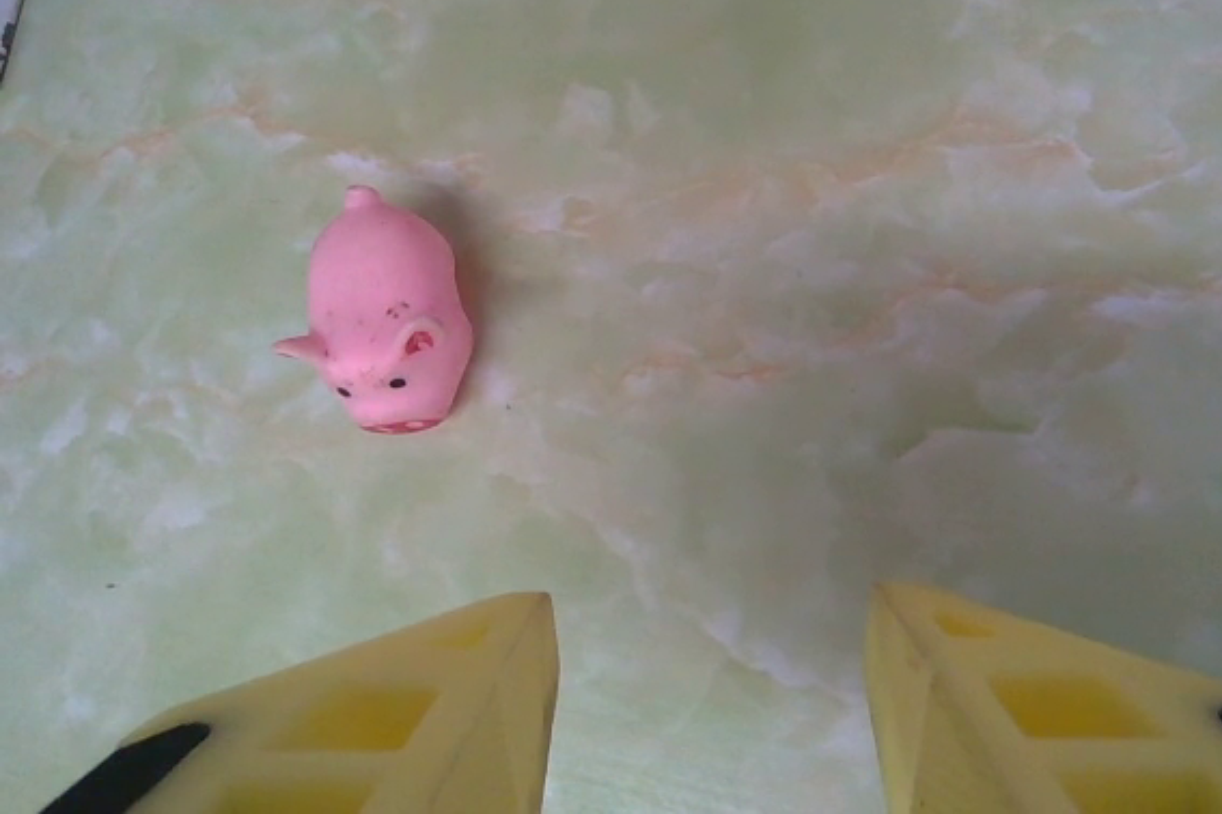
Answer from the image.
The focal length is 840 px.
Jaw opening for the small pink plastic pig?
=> 0.034 m
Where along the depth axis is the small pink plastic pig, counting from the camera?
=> 0.162 m
